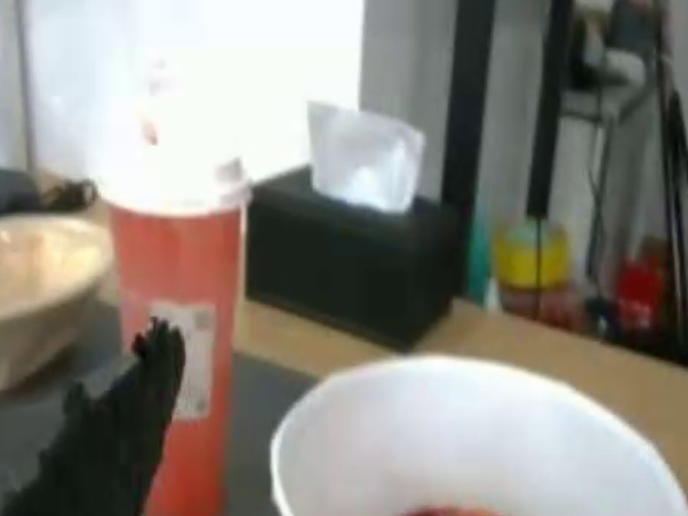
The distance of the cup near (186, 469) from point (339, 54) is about 53 centimetres.
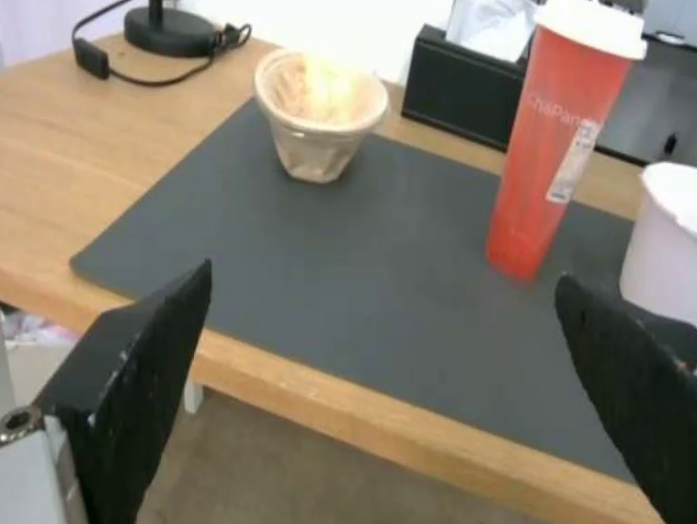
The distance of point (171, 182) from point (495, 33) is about 53 centimetres.
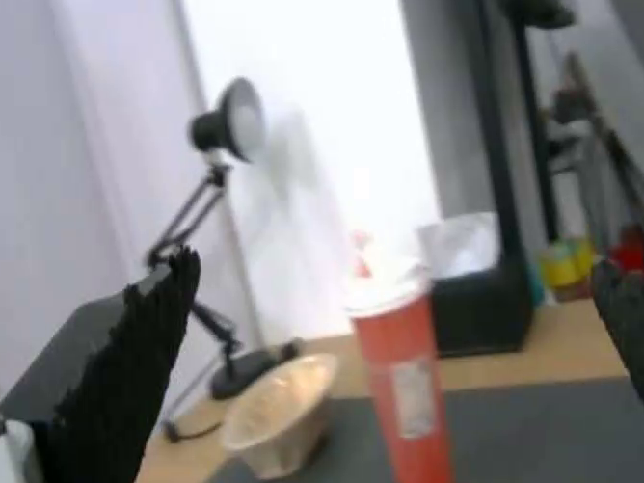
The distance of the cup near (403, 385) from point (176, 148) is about 95 centimetres.
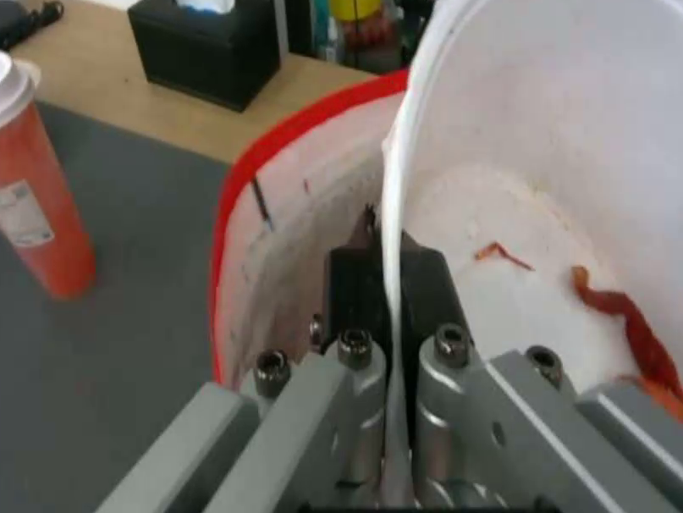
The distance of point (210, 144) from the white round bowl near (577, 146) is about 52 centimetres.
